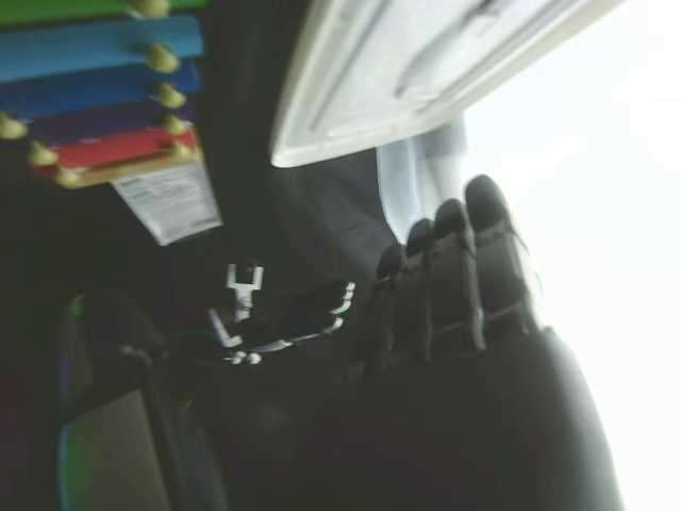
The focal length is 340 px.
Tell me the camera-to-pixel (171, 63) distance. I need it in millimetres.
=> about 122 mm
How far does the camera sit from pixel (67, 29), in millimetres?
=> about 105 mm
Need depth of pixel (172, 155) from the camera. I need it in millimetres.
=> about 191 mm
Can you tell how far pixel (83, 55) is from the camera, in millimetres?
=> about 112 mm
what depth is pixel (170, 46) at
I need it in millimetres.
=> about 121 mm
